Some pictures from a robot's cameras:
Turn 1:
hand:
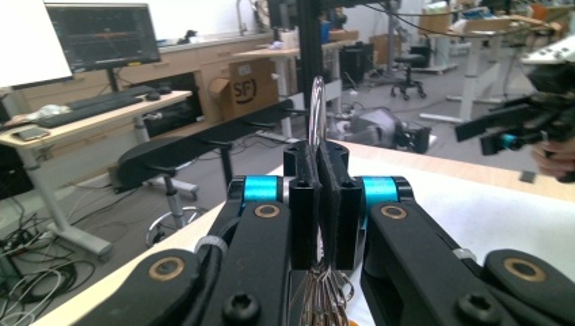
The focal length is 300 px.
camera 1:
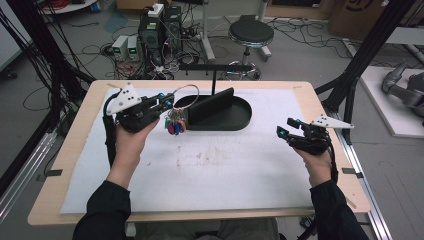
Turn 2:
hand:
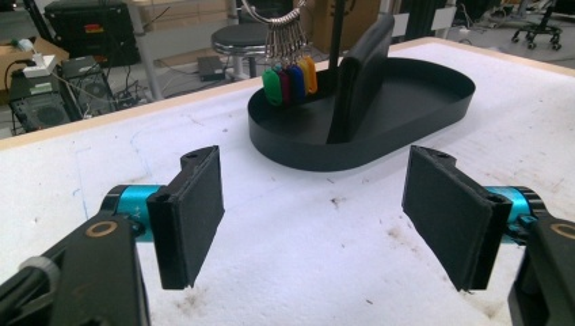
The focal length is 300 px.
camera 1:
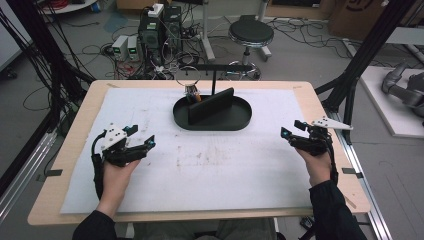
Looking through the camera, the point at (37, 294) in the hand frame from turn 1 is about 123 centimetres away.
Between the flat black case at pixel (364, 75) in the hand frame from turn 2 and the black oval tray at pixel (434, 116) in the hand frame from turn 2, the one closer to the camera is the flat black case.
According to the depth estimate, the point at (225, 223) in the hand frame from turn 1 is 8 centimetres from the camera.
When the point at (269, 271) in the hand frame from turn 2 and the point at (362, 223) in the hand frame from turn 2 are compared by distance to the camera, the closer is the point at (269, 271) in the hand frame from turn 2.
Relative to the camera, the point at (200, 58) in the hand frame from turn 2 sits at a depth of 230 centimetres.
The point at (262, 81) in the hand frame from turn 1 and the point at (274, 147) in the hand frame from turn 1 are 66 centimetres apart.
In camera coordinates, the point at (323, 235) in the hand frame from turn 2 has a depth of 21 centimetres.
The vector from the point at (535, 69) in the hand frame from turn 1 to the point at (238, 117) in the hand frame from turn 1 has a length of 33 centimetres.
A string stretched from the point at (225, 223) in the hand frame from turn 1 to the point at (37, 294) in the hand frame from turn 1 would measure 164 centimetres.
